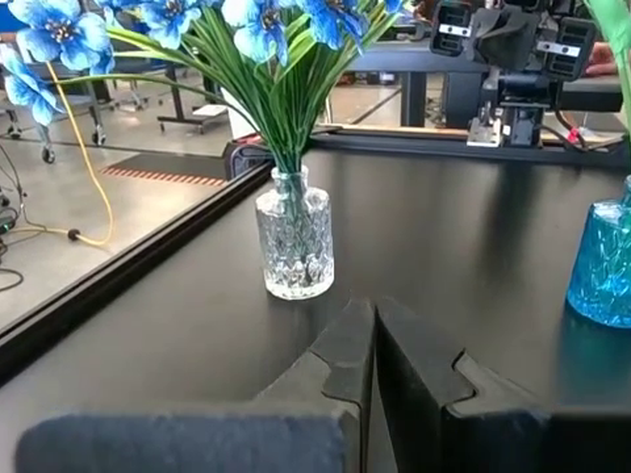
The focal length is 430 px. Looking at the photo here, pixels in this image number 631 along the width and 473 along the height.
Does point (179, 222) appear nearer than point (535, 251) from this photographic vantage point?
No

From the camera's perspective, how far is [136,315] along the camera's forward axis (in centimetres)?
37.2

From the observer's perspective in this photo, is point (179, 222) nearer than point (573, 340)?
No

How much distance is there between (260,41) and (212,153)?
3506 millimetres

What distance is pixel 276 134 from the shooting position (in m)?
0.317

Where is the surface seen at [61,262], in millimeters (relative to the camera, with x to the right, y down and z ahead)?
(-1276, 129, 2187)

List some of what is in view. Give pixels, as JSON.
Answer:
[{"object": "clear cut-glass vase", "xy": [296, 243]}]

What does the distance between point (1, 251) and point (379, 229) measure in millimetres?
2533

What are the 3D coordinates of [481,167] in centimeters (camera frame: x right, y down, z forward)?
(25.2, -10.4, 63.4)

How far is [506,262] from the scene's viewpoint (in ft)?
1.330

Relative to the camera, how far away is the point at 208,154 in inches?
138.70

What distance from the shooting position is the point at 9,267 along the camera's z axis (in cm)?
218.1

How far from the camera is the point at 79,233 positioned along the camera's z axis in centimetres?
242.8

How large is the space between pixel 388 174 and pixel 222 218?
255mm

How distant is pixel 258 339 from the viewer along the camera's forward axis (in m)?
0.335

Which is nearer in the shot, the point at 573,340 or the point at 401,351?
the point at 401,351

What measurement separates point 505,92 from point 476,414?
0.690 metres

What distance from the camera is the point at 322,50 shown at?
0.274 meters
